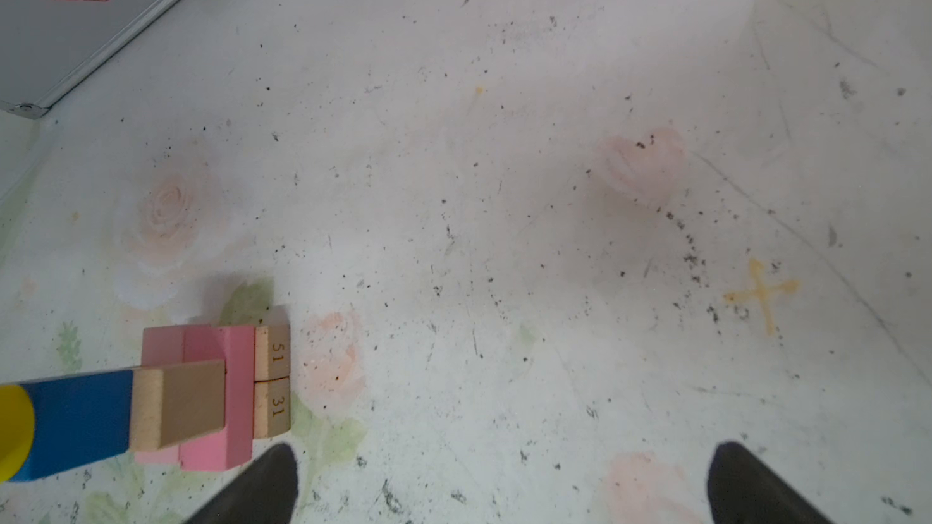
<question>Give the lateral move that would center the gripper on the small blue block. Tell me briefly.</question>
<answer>Looks like 15.4 cm to the left.</answer>
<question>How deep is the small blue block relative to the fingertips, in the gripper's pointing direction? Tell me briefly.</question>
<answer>The small blue block: 5.2 cm.</answer>
